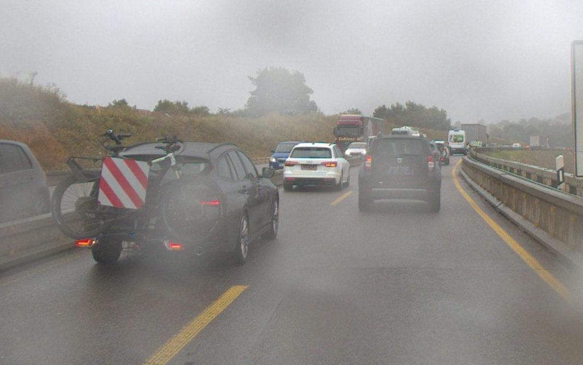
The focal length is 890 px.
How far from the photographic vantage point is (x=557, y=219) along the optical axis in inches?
520

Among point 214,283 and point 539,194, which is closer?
point 214,283

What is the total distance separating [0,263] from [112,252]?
104cm

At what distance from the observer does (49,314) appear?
9124 millimetres

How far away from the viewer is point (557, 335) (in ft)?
43.0

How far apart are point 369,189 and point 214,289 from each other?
31.1ft

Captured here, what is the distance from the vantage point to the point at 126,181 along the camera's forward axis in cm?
929

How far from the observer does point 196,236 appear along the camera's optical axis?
370 inches

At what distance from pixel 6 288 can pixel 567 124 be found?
323 inches

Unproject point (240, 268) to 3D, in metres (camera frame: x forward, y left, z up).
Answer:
(9.56, 0.52, -0.85)

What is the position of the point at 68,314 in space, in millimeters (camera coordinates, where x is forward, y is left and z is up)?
(9168, 2166, -1225)

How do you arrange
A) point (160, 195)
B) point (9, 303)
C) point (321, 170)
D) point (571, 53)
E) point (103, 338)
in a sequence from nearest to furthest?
point (103, 338), point (9, 303), point (160, 195), point (571, 53), point (321, 170)

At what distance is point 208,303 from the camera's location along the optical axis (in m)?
9.38

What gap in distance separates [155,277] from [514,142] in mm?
6469

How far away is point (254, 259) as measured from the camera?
9.34 metres

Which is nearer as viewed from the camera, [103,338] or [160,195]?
[103,338]

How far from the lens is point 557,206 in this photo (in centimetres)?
1317

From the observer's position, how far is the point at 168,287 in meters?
9.32

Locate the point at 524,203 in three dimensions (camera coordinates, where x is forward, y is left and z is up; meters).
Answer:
(13.31, -3.53, -0.31)

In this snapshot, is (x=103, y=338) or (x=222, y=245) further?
(x=222, y=245)

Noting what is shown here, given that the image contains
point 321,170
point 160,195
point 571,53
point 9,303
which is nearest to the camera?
point 9,303

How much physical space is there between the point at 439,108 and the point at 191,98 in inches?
207

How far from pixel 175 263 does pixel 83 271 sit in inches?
35.1
